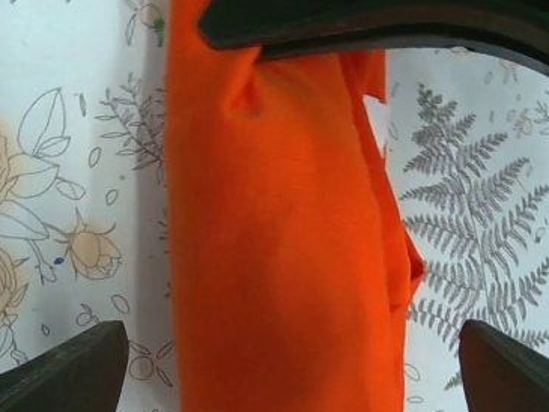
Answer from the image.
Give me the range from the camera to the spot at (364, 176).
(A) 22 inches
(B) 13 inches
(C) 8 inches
C
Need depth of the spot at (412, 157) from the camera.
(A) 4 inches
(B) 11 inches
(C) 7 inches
B
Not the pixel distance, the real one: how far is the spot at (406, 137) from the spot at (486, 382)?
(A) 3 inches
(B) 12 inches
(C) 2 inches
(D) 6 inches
D
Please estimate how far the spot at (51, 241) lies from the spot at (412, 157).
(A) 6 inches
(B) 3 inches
A
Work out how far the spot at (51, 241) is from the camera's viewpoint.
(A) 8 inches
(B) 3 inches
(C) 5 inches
A
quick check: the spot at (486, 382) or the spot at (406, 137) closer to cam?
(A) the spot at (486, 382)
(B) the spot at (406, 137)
A
